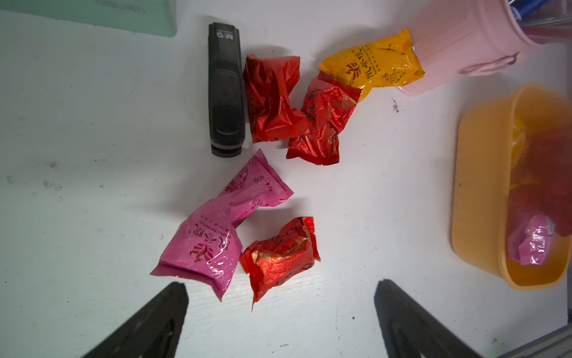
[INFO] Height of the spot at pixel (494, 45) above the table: 98 millimeters
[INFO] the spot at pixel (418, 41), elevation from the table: 49 millimeters
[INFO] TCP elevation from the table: 120 millimeters
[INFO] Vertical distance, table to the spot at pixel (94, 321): 0 millimeters
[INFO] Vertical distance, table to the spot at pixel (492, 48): 96 millimeters
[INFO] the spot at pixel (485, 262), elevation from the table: 41 millimeters
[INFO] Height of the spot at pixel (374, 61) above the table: 45 millimeters
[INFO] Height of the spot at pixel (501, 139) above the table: 54 millimeters
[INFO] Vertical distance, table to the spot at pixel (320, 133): 36 millimeters
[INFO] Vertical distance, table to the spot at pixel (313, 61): 0 millimeters
